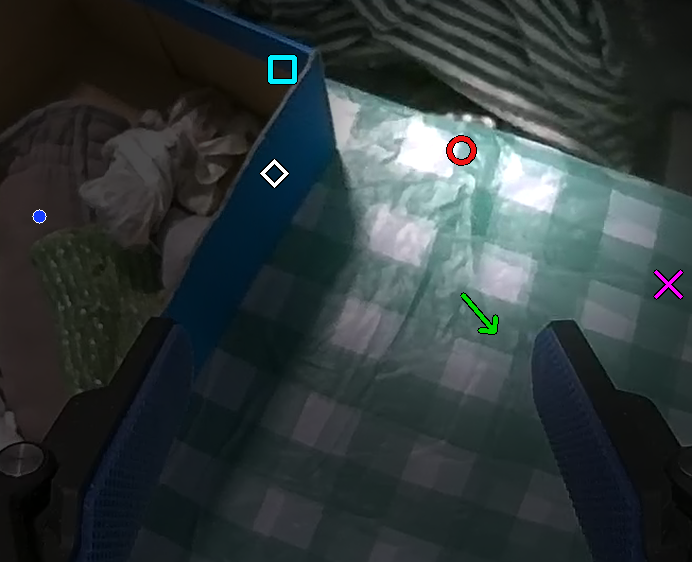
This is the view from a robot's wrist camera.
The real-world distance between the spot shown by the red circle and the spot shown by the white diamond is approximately 13.5 cm.
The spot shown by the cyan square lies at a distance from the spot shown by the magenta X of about 26.4 cm.
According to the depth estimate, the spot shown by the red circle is 40.1 cm from the camera.
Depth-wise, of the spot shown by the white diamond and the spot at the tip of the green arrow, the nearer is the spot shown by the white diamond.
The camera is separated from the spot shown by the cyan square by 32.1 cm.
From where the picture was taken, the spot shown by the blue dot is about 34.9 cm away.
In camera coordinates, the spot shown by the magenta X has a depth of 37.2 cm.
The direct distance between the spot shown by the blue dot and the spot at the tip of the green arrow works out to 27.2 cm.
